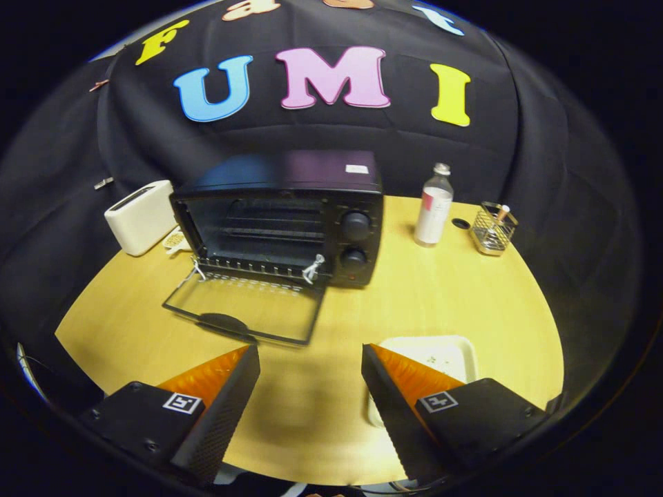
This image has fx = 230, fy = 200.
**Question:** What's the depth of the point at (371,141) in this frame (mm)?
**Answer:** about 670 mm

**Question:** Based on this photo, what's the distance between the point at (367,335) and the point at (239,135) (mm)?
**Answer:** about 786 mm

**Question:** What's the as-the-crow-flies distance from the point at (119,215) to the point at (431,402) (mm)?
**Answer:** about 640 mm

